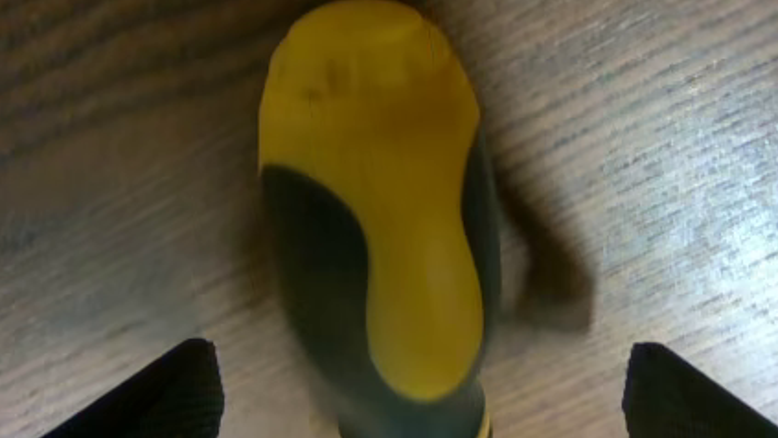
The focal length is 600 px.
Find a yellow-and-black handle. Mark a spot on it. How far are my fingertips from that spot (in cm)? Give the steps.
Where the fingertips would meet: pixel (420, 371), depth ≈ 9.5 cm
Yellow-and-black handle: pixel (376, 173), depth ≈ 6.4 cm
Forward = object depth - fingertip depth = 6.4 - 9.5 = -3.1 cm
Right of the fingertips ≈ -0.5 cm
Down from the fingertips ≈ -3.3 cm
Total distance = sqrt(forward^2 + right^2 + down^2) = sqrt((-3.1)^2 + (-0.5)^2 + (-3.3)^2) = 4.6 cm
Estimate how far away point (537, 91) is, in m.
0.09
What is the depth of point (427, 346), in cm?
7.0
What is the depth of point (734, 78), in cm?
9.0
